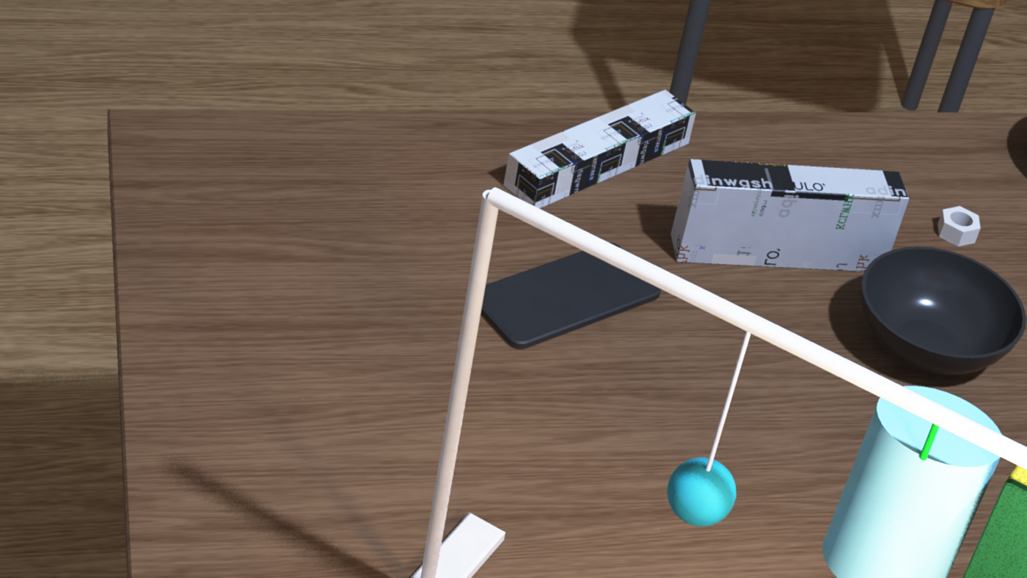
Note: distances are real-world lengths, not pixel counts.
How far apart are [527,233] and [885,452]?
0.637 m

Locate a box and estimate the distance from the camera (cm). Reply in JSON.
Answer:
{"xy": [598, 149], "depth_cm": 167.2}

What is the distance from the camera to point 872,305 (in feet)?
5.213

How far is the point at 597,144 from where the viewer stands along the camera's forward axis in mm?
1676

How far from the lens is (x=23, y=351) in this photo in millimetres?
2499

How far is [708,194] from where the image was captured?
158.1cm

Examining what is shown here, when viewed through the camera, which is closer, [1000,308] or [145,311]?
[145,311]

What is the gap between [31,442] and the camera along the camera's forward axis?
2.383 metres

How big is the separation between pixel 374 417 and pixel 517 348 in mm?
141

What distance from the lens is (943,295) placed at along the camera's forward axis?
1.617 meters

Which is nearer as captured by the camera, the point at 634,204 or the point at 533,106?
the point at 634,204

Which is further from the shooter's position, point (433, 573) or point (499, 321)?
point (499, 321)

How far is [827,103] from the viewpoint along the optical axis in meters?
3.188

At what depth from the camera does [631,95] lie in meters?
3.126

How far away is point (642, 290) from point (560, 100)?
5.047 ft

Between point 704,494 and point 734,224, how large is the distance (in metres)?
0.537

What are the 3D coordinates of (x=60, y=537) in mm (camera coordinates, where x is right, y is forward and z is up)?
(-533, 2277, -292)

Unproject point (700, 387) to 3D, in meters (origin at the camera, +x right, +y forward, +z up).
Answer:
(0.146, 1.515, -0.077)
